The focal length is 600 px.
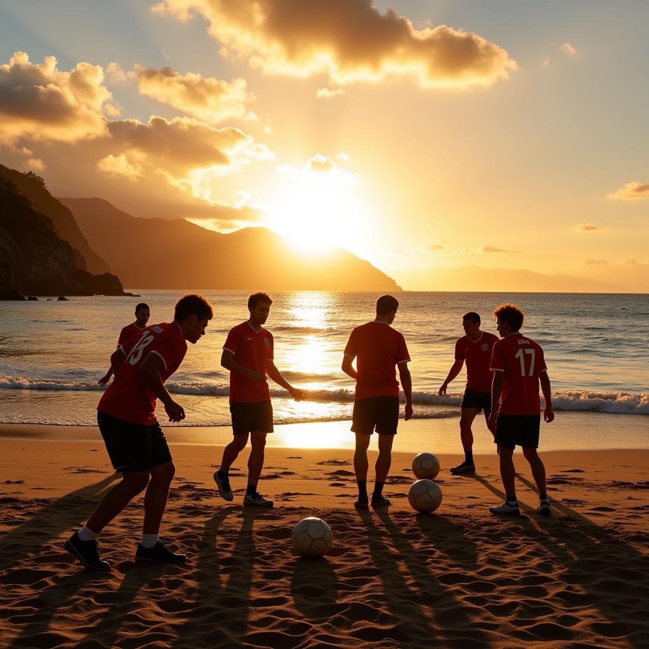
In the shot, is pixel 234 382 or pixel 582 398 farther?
pixel 582 398

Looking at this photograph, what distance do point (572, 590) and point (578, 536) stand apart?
4.52ft

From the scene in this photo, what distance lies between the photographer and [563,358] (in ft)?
95.0

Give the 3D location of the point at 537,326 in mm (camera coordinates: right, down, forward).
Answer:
(19088, 199, 53938)

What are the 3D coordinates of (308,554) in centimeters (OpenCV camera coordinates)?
(-13, 192, 502)

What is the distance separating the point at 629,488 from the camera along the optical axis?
7781 mm

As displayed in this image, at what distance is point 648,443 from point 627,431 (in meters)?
1.16

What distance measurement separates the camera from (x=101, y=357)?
82.6ft

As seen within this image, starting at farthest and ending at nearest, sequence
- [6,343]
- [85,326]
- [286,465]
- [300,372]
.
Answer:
[85,326] → [6,343] → [300,372] → [286,465]

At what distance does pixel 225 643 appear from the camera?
11.7 ft

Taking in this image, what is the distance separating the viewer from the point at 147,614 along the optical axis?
3.91m

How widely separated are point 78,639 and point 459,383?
1626cm

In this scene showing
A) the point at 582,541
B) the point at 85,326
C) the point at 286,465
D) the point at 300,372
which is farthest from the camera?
the point at 85,326

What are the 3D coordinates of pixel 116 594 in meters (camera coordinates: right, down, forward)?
(-1.47, 1.91, 4.25)

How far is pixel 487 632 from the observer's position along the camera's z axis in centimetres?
371

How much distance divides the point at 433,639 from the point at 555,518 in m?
3.17

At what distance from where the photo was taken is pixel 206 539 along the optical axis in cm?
555

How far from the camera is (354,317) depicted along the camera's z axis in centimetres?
7675

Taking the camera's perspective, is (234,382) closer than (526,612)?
No

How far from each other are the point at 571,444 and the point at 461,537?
6.19 metres

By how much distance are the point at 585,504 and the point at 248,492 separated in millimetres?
3875

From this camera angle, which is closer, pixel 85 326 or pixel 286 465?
pixel 286 465

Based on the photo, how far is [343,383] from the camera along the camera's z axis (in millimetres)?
19531
